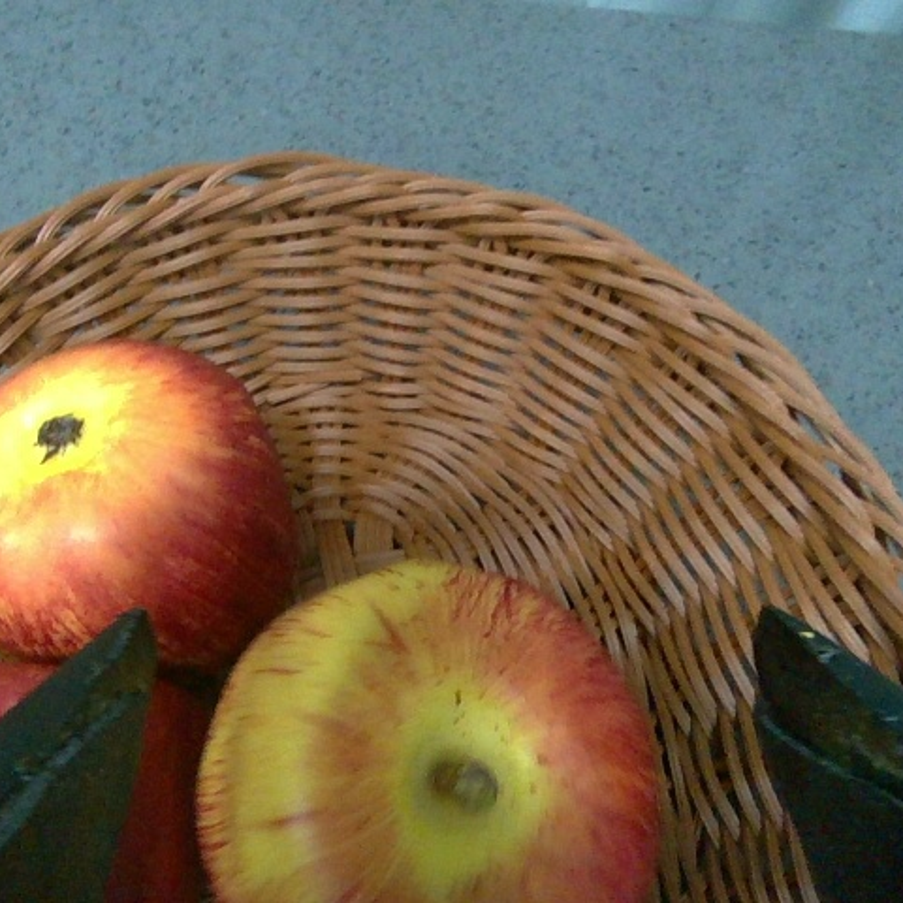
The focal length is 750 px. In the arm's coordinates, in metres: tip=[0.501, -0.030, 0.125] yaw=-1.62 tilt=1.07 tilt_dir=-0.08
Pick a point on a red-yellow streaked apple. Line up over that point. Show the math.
Red-yellow streaked apple: pixel (431, 755)
Where the gripper would land: (420, 663)
Gap right in the picture ≈ 0.002 m
Gap up in the picture ≈ -0.014 m
Picture right, in the arm's axes = (cos(yaw), sin(yaw)) = (cos(-1.62), sin(-1.62)) = (-0.049, -0.999)
Picture up, in the arm's axes = (-sin(yaw), cos(yaw)) = (0.999, -0.049)
Move = gap right * picture right + gap up * picture up = 0.002 * (-0.049, -0.999) + (-0.014) * (0.999, -0.049) = (-0.014, -0.001) m
Goal = tip + move = (0.501, -0.030) + (-0.014, -0.001) = (0.487, -0.031) m
Length of the move = sqrt((-0.014)^2 + (-0.001)^2) = 0.014 m
Lined up before the move (within 0.02 m)? 0.014 < 0.02, so yes
